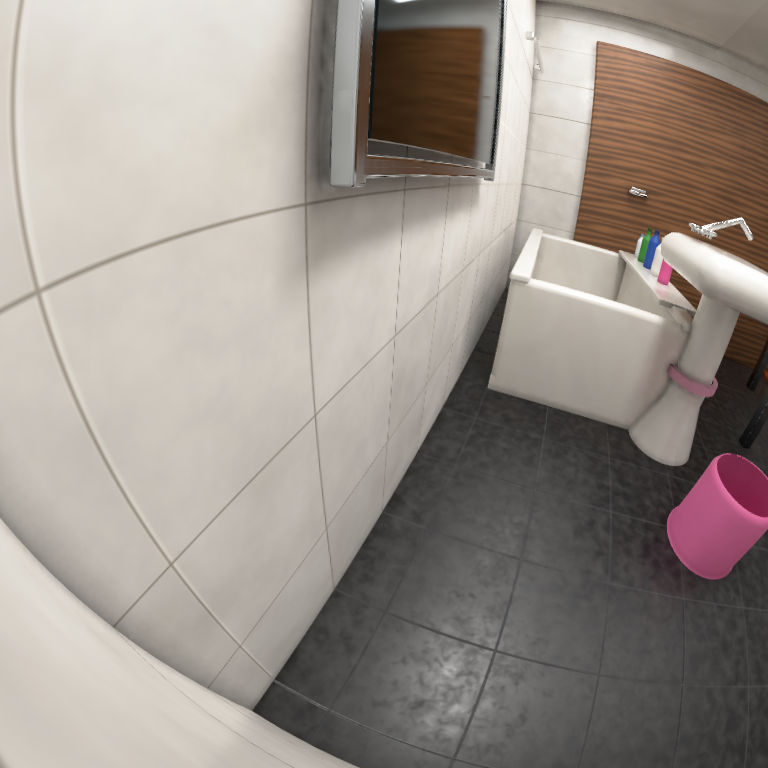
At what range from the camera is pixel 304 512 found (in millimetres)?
605

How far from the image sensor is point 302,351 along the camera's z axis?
0.474m

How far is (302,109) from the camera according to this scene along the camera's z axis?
317 millimetres

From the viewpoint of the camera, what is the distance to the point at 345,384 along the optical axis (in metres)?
0.623

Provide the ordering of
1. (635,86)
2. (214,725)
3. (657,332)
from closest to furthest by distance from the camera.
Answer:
(214,725) → (657,332) → (635,86)

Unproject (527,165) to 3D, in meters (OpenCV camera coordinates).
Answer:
(1.117, -1.700, 2.430)

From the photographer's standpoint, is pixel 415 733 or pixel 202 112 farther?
pixel 415 733

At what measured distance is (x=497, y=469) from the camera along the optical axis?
4.212 feet

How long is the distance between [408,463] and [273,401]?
2.911 feet

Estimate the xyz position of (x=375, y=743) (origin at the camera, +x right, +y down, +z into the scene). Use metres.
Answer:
(-0.018, 0.778, 0.547)

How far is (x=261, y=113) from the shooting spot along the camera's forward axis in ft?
0.895

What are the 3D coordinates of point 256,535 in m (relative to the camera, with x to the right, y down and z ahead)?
(-0.179, 0.213, 0.477)

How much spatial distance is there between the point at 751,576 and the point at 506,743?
111.0cm

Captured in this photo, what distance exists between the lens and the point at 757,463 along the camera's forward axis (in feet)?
4.097

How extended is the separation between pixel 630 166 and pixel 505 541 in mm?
2735

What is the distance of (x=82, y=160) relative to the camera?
0.152 meters

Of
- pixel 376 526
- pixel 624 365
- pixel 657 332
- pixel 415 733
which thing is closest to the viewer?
pixel 415 733

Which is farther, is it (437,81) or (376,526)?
(376,526)

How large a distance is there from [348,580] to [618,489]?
102.9 centimetres

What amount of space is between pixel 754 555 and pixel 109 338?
189.1cm

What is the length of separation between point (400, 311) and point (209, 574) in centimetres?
60.0

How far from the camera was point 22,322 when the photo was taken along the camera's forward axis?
15.1 centimetres

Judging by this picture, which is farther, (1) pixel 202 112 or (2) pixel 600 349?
(2) pixel 600 349
